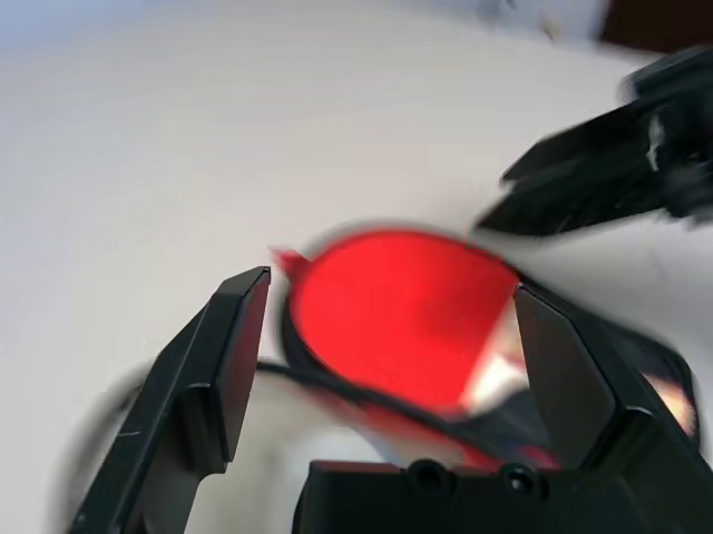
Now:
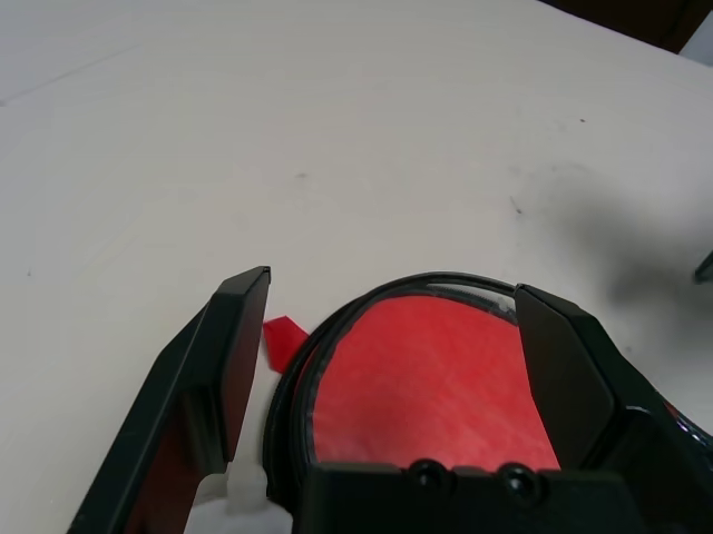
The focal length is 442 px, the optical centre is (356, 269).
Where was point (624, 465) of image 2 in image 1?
on the gripper
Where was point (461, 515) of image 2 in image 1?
on the gripper
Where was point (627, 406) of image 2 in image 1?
on the gripper
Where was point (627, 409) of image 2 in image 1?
on the gripper
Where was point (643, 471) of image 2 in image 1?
on the gripper
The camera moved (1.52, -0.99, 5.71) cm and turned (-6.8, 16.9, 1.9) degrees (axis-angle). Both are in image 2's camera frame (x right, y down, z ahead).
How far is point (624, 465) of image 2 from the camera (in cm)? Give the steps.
In image 1: it moves with the camera, so can't triangulate
Estimated depth ≈ 8.1 cm
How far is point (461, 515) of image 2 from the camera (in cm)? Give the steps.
In image 1: it moves with the camera, so can't triangulate
Estimated depth ≈ 5.6 cm
